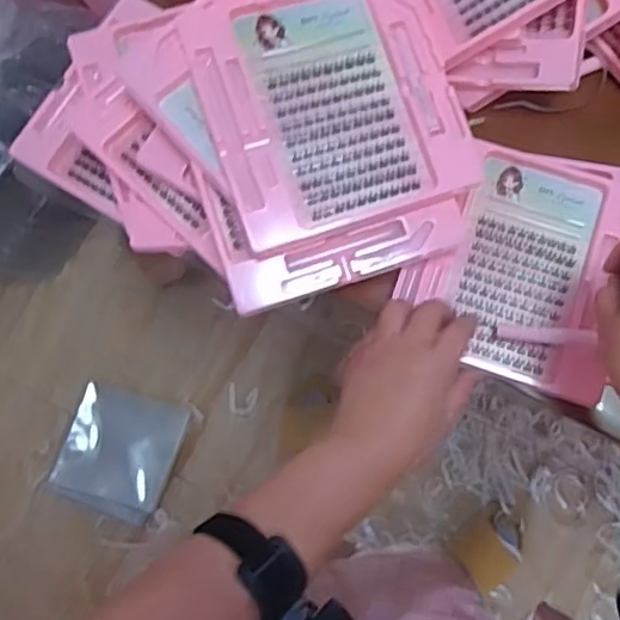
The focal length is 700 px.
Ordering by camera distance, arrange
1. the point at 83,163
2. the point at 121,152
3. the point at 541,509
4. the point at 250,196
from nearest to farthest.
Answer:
the point at 250,196, the point at 121,152, the point at 83,163, the point at 541,509

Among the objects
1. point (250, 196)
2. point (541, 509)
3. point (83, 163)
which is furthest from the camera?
point (541, 509)

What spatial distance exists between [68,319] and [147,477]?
1.300ft

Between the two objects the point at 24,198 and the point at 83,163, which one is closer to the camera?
the point at 83,163

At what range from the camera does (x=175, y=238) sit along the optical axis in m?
0.604

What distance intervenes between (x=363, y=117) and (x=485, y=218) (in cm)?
14.8

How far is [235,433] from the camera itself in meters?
1.471

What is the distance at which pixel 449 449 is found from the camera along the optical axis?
1365 millimetres

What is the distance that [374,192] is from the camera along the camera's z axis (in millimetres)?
539

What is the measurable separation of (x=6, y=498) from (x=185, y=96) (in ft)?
3.987

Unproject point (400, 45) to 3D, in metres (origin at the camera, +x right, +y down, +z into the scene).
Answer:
(0.072, -0.211, 0.536)

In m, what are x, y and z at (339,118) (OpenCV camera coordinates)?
(0.024, -0.151, 0.541)

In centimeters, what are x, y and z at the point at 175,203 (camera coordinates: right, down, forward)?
(-11.3, -9.2, 60.9)

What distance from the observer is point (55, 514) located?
4.972 ft

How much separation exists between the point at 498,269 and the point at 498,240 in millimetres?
26

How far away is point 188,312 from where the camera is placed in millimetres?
1480

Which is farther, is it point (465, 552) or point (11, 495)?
point (11, 495)

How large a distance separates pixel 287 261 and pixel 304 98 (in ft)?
0.420

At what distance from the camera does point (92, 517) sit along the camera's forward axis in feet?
4.947

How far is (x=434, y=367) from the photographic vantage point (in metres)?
0.513

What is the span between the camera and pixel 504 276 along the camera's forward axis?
59.7 cm

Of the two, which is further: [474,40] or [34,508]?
[34,508]
